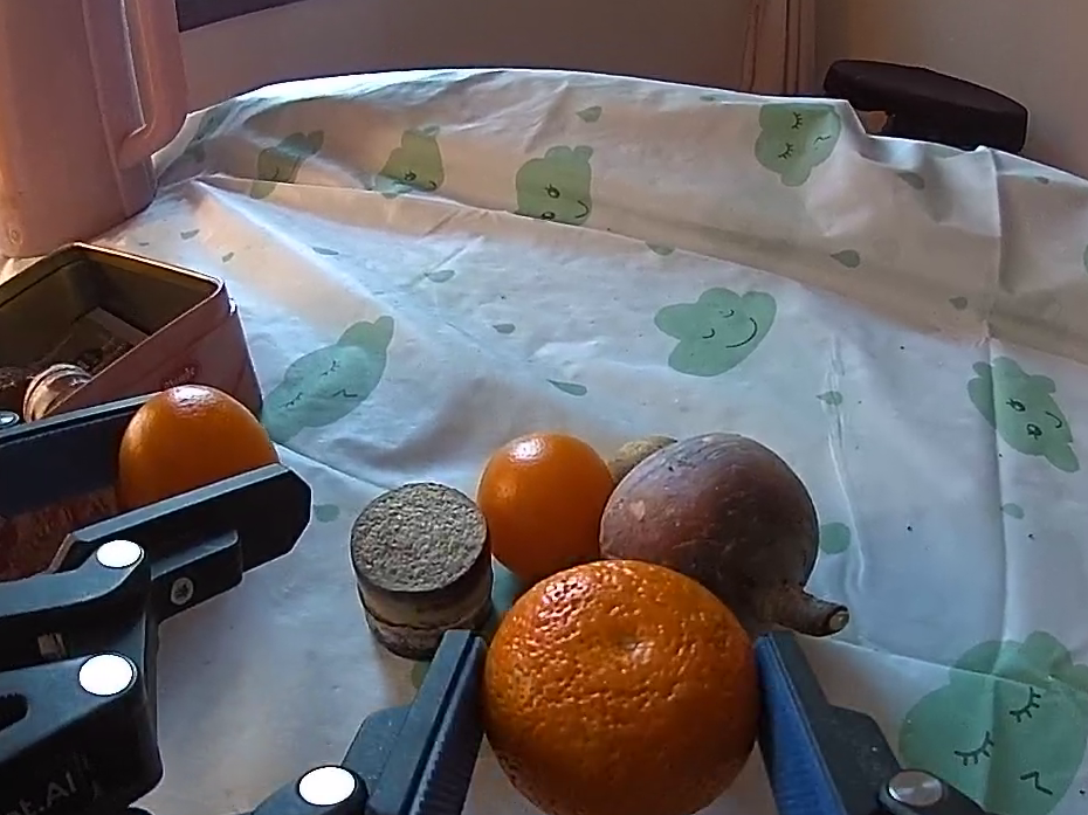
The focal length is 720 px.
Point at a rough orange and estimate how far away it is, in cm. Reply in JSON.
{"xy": [621, 692], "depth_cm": 10.0}
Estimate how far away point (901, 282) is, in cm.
29.6
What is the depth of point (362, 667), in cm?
15.9
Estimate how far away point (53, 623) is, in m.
0.075
